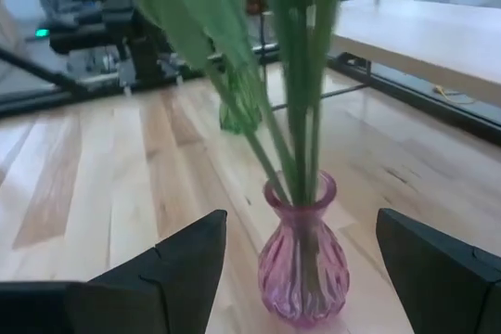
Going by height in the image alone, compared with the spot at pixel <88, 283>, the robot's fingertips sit higher.
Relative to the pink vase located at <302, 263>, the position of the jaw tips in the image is higher.
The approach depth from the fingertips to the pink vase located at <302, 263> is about 0.041 metres.
